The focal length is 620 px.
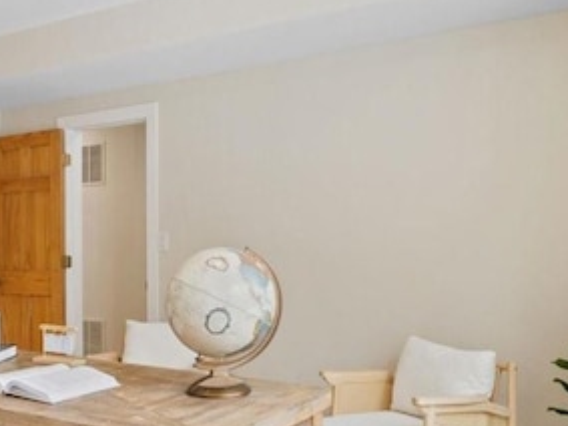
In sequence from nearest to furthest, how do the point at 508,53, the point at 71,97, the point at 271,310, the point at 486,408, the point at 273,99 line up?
the point at 271,310 < the point at 486,408 < the point at 508,53 < the point at 273,99 < the point at 71,97

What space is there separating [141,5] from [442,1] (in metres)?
1.59

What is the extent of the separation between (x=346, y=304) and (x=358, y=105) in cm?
107

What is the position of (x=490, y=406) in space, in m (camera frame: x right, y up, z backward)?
(0.84, -0.79, -2.47)

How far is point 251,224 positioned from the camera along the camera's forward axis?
12.1 ft

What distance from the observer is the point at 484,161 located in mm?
3002

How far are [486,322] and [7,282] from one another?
3488mm

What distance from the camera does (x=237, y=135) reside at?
3.74 meters

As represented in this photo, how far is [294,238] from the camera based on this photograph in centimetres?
353

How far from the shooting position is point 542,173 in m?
2.86

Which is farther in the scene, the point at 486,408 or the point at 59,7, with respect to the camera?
the point at 59,7

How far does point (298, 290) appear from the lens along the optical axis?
3.49 m

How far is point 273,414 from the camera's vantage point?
1.46m

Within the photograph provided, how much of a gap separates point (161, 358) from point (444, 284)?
1.48 m

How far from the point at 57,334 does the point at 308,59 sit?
6.93 ft

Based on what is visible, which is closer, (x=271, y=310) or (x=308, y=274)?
(x=271, y=310)

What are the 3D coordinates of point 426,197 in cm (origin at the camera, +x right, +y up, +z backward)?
(72, 7, -314)

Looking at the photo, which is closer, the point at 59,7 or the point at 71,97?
the point at 59,7

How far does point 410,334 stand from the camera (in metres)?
3.14

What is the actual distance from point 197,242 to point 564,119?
2.17 metres

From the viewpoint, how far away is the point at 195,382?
5.78 ft

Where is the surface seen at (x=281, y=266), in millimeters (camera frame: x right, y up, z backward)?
(-10, -314, -3551)

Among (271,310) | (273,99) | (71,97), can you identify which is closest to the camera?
(271,310)
